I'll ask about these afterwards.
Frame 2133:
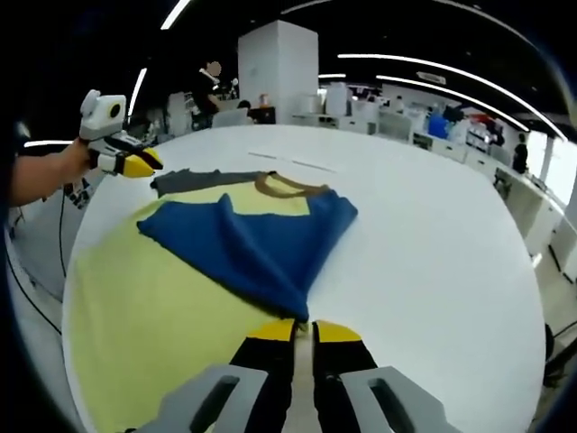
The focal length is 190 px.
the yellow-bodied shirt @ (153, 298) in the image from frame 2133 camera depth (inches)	5.3
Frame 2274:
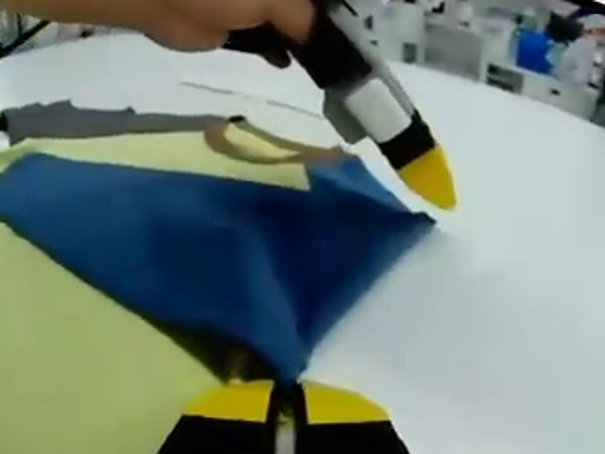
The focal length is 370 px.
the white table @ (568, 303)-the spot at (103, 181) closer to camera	white table @ (568, 303)
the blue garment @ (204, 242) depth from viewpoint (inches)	7.0
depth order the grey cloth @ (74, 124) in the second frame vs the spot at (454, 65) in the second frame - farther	spot at (454, 65) in the second frame
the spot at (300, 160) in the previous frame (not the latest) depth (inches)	17.1
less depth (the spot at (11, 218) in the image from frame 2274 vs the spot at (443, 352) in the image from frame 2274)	spot at (443, 352) in the image from frame 2274
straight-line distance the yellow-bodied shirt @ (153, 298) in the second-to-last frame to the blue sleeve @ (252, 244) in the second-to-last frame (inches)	4.5
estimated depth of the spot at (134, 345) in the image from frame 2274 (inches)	5.0
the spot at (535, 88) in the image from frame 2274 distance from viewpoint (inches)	65.8
